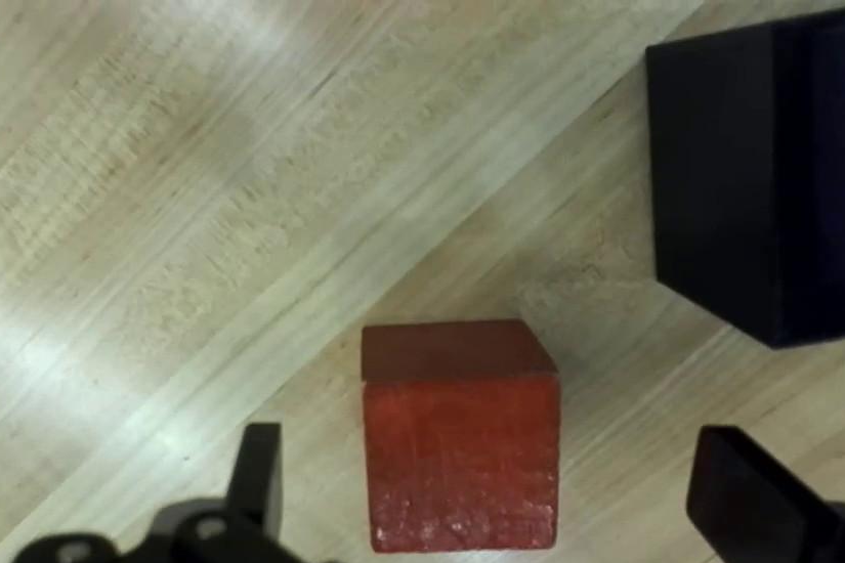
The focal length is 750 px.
The red cube measures five centimetres across.
The camera sees the red cube at a depth of nineteen centimetres.
